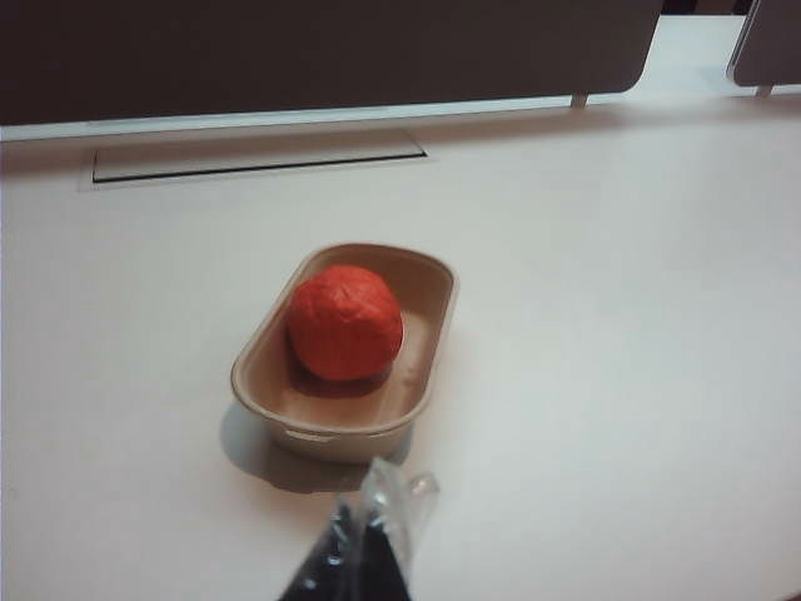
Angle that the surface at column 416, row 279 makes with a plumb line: 16°
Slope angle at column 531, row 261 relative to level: 0°
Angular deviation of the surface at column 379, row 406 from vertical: 89°
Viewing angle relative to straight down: 54°
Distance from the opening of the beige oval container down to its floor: 0.048 meters
